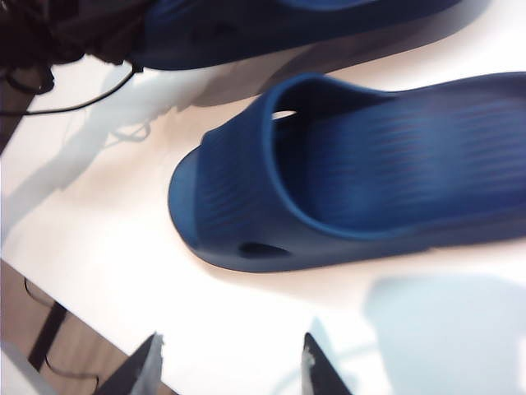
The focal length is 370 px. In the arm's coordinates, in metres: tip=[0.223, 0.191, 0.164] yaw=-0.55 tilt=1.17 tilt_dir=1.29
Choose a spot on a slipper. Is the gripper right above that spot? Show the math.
Slipper: at (367, 173)
Going straight down, the gripper lands at: (390, 385)
Error right in the image: about 0.011 m (measured parallel to the ground, though from here the point appears left of the landing spot)
Error up in the image: about 0.112 m
Image right, in the arm's axes = (cos(yaw), sin(yaw)) = (cos(-0.55), sin(-0.55)) = (0.853, -0.523)
Image up, in the arm's axes = (-sin(yaw), cos(yaw)) = (0.523, 0.853)
Move = error right * image right + error up * image up = 0.011 * (0.853, -0.523) + 0.112 * (0.523, 0.853) = (0.068, 0.090) m
New position = tip + move = (0.223, 0.191) + (0.068, 0.090) = (0.291, 0.281) m
Length of the move = sqrt(0.068^2 + 0.090^2) = 0.113 m
Lined up (within 0.02 m)? 0.113 >= 0.02, so no
